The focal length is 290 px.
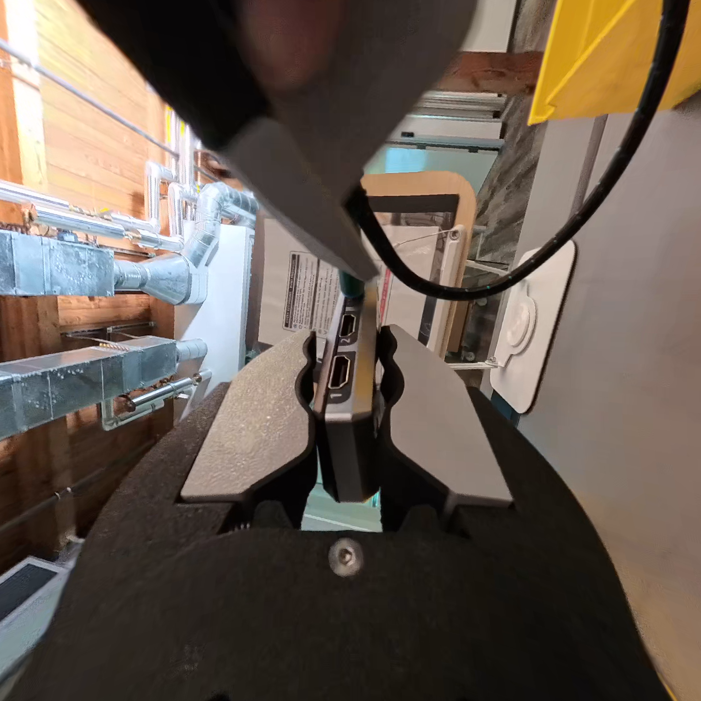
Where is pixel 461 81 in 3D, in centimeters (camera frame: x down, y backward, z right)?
(-211.1, -230.6, 86.9)

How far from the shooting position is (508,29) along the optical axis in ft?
12.098

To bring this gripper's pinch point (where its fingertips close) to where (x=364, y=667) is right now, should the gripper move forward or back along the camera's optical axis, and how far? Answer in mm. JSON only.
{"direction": "back", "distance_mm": 105}

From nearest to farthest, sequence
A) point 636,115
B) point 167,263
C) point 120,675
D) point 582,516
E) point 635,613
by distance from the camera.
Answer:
point 120,675 < point 582,516 < point 636,115 < point 635,613 < point 167,263

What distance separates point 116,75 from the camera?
242.2cm

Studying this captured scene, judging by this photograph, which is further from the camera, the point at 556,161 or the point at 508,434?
the point at 556,161

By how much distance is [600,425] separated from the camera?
0.849ft

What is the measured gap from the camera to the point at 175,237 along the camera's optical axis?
8.165 ft

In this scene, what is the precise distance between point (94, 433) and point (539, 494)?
3.678 meters

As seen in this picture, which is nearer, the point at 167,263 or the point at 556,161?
the point at 556,161

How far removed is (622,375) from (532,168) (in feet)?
9.687

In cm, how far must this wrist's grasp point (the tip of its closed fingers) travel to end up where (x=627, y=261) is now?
28.2

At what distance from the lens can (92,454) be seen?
9.025 feet

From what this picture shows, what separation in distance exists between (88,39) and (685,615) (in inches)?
151.43

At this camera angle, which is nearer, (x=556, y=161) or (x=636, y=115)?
(x=636, y=115)

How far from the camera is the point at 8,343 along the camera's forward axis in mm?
1942

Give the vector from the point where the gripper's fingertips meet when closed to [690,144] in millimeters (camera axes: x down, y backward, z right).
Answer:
(-145, -74, 254)

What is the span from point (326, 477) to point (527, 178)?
10.558 feet

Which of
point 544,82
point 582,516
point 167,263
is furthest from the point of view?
point 167,263

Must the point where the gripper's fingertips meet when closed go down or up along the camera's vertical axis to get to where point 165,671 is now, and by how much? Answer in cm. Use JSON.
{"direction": "down", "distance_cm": 5.0}

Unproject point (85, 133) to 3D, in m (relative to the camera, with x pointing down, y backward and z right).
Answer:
(-1.672, -2.266, -2.040)

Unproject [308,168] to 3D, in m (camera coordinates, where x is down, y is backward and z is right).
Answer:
(-0.040, -0.065, -0.009)

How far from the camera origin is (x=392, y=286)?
1.317ft

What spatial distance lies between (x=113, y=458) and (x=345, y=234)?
3.922 meters

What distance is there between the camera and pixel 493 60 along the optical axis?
2213mm

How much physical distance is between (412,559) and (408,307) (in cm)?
36.2

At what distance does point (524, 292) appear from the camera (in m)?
0.437
